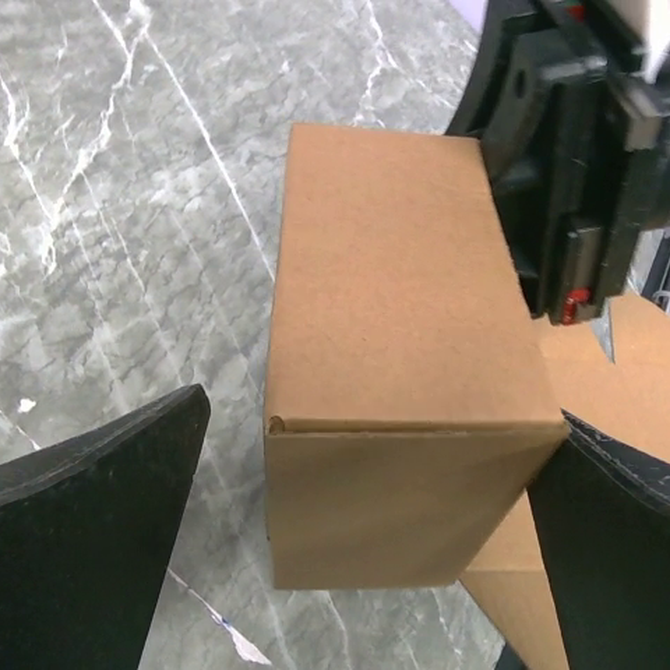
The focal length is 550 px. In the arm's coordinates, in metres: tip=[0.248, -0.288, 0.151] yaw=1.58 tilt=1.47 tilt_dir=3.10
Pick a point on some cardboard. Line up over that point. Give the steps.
Cardboard: pixel (415, 419)
Spot straight below the gripper: (358, 403)
Offset right in the image ≈ -0.007 m (measured parallel to the ground, though from here the point appears right of the landing spot)
Offset up in the image ≈ -0.022 m
Image right, in the arm's axes = (cos(yaw), sin(yaw)) = (cos(1.58), sin(1.58)) = (-0.009, 1.000)
Image up, in the arm's axes = (-sin(yaw), cos(yaw)) = (-1.000, -0.009)
Move = offset right × image right + offset up × image up = -0.007 × (-0.009, 1.000) + (-0.022) × (-1.000, -0.009) = (0.022, -0.007) m
New position = tip + move = (0.248, -0.288) + (0.022, -0.007) = (0.270, -0.295) m
Distance to move = √(0.022² + (-0.007)²) = 0.023 m
Lined up to begin with (within 0.02 m)? 0.023 ≥ 0.02, so no
